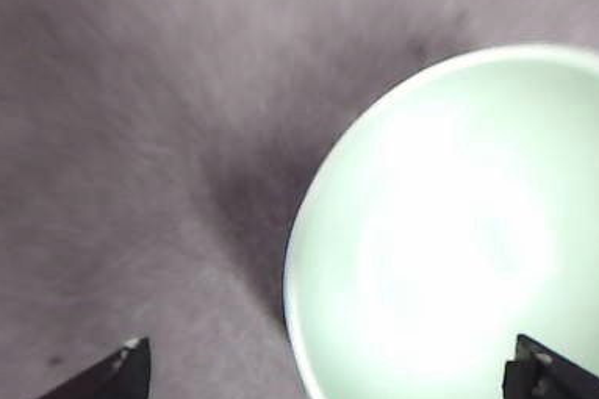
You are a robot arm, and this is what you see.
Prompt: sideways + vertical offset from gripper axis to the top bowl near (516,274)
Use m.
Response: 0.077 m right; 0.052 m down

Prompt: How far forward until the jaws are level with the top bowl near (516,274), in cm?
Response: 15.1 cm

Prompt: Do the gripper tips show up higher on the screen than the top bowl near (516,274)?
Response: no

